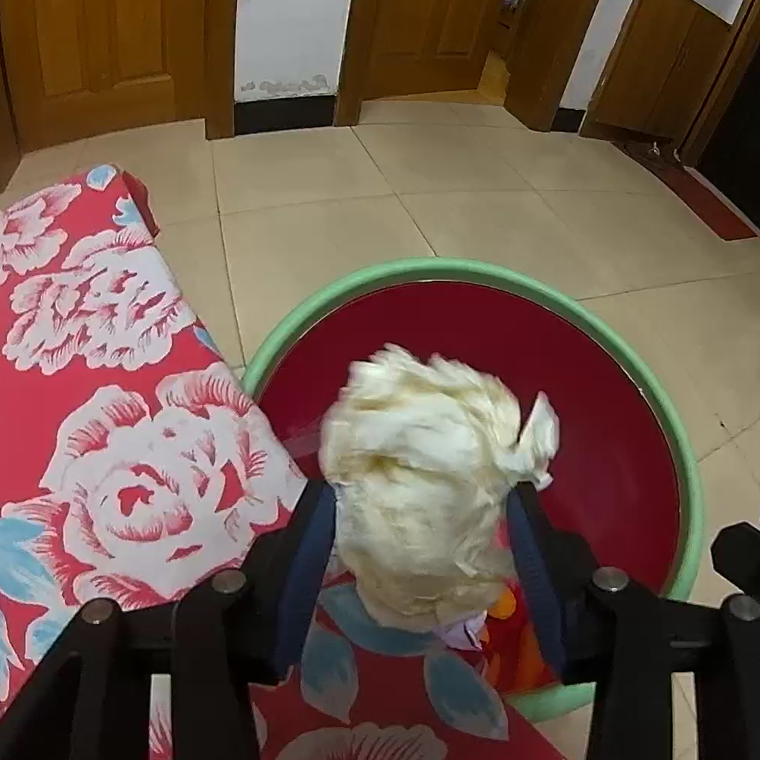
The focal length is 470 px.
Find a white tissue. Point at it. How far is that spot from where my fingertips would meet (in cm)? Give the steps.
Where the fingertips would meet: pixel (426, 494), depth ≈ 13.1 cm
White tissue: pixel (425, 451), depth ≈ 11.1 cm
Ahead = object depth - fingertip depth = 11.1 - 13.1 = -2.0 cm
Right of the fingertips ≈ 0.0 cm
Down from the fingertips ≈ -1.6 cm
Distance = √(ahead² + right² + down²) = √((-2.0)² + 0.0² + (-1.6)²) = 2.6 cm
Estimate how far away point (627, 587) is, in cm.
7.4
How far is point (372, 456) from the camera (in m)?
0.115
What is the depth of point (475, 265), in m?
0.271
